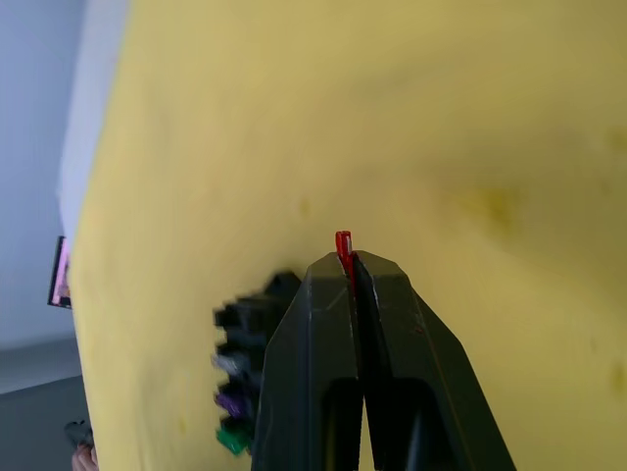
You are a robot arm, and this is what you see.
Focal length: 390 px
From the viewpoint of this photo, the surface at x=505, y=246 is 107 mm away.
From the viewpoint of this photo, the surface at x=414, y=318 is 69 mm away.
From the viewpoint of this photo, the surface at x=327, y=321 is 66 mm away.
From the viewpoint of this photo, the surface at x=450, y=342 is 67 mm away.
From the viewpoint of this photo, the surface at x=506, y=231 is 106 mm away.
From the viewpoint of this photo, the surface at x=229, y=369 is 173 mm away.
